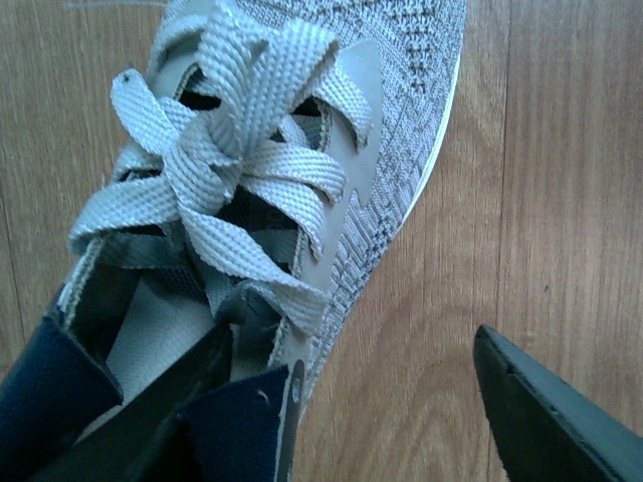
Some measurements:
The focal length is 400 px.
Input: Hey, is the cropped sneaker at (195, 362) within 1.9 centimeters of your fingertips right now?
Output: No
